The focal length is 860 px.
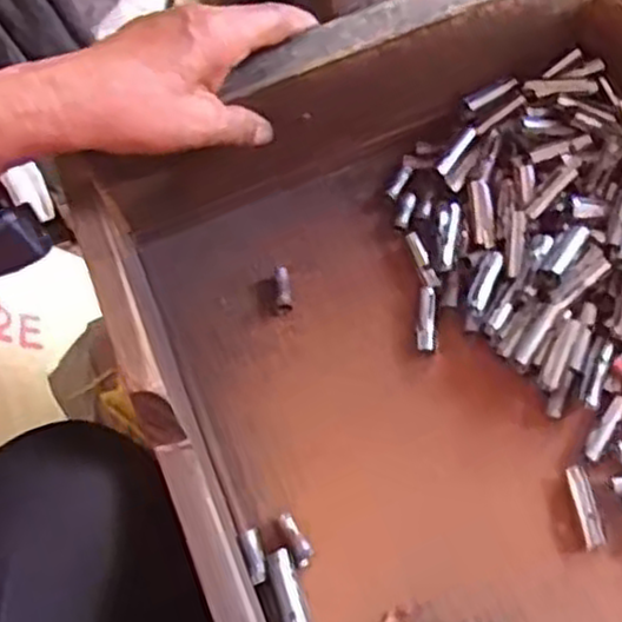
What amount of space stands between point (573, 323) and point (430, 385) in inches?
3.22

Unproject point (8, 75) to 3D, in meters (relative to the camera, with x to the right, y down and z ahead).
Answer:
(-0.135, -0.106, 0.380)

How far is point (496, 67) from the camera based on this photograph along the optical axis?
49.4 cm

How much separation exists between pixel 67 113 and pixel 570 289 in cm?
26.2

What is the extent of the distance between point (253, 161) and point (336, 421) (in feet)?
0.492

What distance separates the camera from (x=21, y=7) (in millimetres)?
805

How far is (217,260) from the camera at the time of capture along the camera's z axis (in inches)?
19.96

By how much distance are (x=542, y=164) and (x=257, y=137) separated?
0.542ft

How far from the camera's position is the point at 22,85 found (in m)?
0.374

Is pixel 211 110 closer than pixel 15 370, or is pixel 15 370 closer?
pixel 211 110

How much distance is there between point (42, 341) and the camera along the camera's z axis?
28.17 inches

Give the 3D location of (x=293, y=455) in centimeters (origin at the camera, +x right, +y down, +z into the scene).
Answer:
(-0.8, 7.4, 46.3)

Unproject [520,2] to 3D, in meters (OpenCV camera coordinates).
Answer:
(0.115, -0.169, 0.451)

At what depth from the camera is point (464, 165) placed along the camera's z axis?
0.499 metres

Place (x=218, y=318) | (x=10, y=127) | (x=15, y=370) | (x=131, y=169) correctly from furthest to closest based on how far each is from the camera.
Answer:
(x=15, y=370) → (x=218, y=318) → (x=131, y=169) → (x=10, y=127)

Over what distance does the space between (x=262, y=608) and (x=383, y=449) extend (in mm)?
96

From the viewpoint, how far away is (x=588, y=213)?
0.451 metres

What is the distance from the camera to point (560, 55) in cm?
50.7

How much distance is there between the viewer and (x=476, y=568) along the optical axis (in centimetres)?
42.4

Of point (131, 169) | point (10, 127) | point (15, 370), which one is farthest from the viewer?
point (15, 370)

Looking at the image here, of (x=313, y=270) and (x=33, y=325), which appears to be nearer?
(x=313, y=270)

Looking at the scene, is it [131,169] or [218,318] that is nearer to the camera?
[131,169]

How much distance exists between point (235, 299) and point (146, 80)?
154mm
